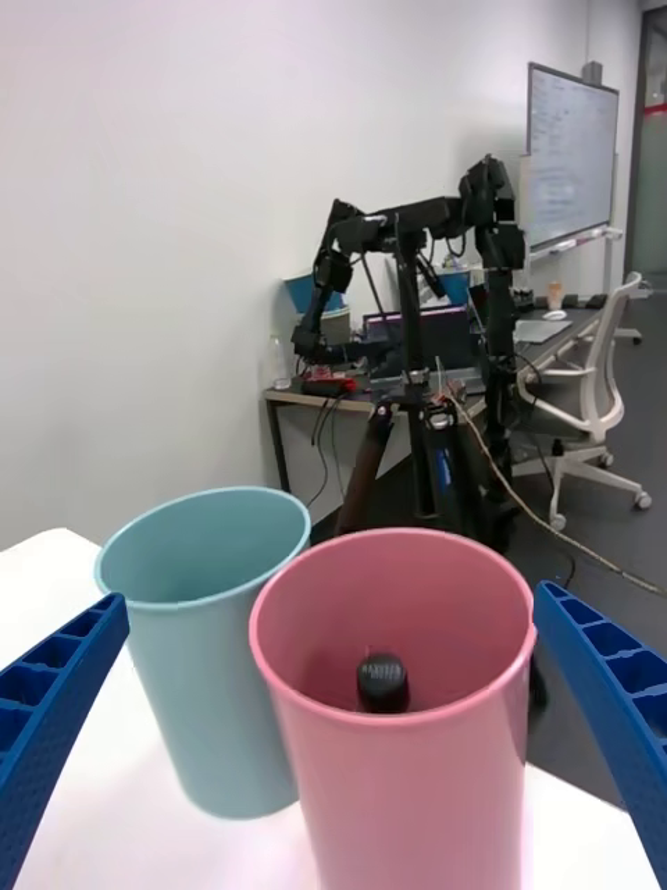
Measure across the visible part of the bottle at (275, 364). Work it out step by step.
Actual size ~ 18.9 cm
Opposite edges: (269, 338), (282, 388)
Size in the image = sqrt((282 - 269)**2 + (388 - 338)**2) = 52 px
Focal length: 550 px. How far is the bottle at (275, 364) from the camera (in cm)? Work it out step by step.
Depth = focal length * actual size / size in the image = 550 * 18.9 / 52 = 199.9 cm
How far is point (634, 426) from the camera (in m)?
2.96
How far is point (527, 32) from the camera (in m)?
3.23
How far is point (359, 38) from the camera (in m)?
2.15
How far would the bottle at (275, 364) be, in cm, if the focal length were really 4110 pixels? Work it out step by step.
Depth = focal length * actual size / size in the image = 4110 * 18.9 / 52 = 1493.8 cm
